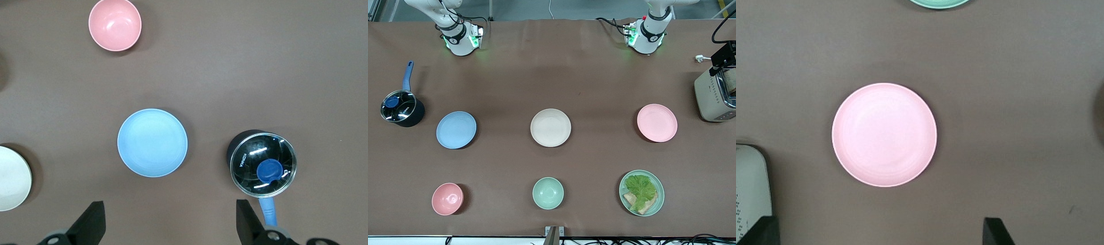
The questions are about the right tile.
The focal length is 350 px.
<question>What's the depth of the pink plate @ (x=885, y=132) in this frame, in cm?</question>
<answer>66.5 cm.</answer>
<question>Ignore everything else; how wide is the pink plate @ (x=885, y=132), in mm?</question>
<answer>199 mm.</answer>
